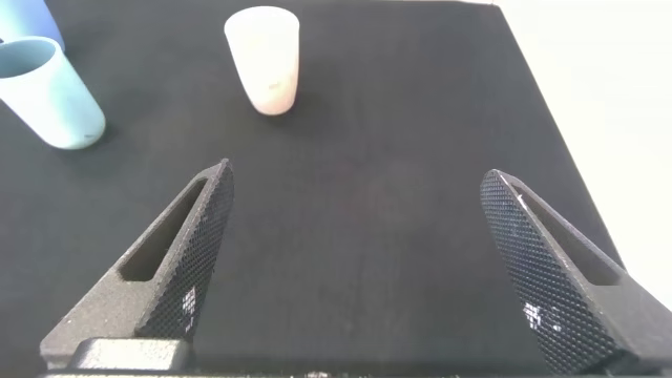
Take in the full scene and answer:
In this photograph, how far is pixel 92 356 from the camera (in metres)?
0.063

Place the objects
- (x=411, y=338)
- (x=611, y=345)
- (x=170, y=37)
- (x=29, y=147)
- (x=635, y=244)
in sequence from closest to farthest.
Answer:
(x=611, y=345) < (x=411, y=338) < (x=635, y=244) < (x=29, y=147) < (x=170, y=37)

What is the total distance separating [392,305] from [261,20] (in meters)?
0.328

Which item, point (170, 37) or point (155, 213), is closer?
point (155, 213)

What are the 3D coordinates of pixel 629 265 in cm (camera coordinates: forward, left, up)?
(31.4, -27.6, -6.7)

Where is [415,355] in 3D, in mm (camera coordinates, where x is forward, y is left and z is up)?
(266, -64, -128)

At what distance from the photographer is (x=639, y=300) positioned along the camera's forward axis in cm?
7.6

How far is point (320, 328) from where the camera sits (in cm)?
27.9

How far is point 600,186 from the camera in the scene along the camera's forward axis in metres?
0.372

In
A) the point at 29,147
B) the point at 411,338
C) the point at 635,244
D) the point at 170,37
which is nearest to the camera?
the point at 411,338

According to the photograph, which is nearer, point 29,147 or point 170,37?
point 29,147

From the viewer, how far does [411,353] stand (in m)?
0.268

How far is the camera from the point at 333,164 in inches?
15.36

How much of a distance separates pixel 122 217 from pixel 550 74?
0.596 meters

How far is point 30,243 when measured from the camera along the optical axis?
0.324m

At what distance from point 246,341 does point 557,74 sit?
1.809 ft

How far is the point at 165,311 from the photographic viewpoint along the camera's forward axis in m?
0.078

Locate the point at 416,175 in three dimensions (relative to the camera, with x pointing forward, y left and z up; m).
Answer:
(0.380, -0.092, 0.019)

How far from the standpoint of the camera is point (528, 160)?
0.394 metres

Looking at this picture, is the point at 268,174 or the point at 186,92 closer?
the point at 268,174

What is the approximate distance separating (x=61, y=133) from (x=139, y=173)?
0.301 feet

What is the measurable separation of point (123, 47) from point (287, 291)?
1.606 ft

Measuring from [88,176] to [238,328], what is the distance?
9.93 inches
